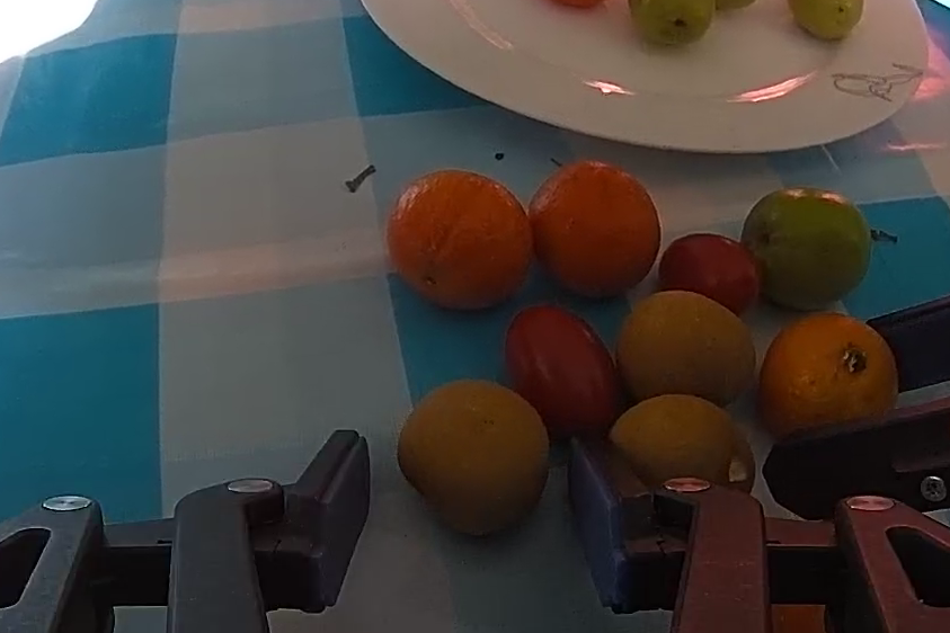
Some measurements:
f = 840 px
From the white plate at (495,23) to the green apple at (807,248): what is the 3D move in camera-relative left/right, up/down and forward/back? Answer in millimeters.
right: 71, down: 72 and back: 77
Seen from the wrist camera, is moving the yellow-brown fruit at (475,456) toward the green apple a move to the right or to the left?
right
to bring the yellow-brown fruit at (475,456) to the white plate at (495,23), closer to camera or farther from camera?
farther
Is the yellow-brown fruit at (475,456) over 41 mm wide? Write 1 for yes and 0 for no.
0
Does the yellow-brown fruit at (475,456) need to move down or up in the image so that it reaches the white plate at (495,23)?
up
